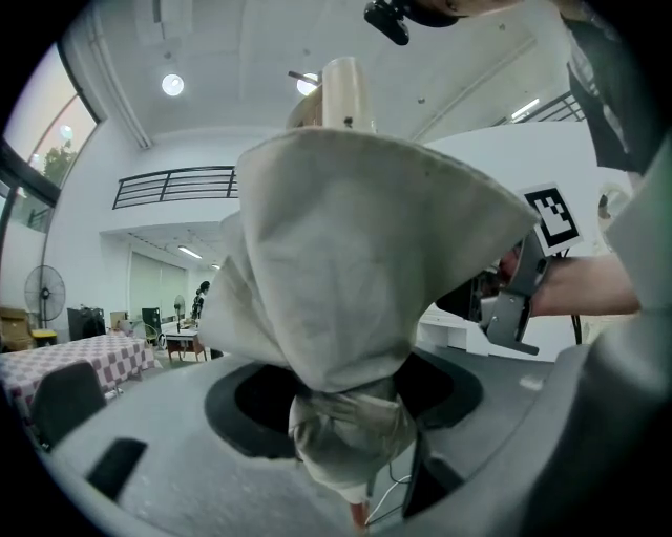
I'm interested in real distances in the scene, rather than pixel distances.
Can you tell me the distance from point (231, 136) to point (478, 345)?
5505 millimetres

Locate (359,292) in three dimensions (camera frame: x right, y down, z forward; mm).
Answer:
(8, 10, 63)

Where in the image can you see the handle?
(341, 92)

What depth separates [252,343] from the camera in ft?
0.22

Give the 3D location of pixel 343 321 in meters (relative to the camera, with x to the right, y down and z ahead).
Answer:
(0.002, 0.023, 0.065)

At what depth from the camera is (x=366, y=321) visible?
6.6cm

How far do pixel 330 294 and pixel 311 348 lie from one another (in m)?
0.03

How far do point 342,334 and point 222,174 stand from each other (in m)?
3.72

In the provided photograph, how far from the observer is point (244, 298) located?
0.07 m

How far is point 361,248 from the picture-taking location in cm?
6.0

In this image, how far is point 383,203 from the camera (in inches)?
2.26

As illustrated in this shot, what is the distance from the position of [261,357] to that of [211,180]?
3682 mm

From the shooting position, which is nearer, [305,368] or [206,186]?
[305,368]

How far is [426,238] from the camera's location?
6.3cm

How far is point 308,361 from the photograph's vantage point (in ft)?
0.22

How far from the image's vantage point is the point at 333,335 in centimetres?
6.6

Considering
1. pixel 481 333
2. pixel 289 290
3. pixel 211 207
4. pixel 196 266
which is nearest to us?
pixel 289 290
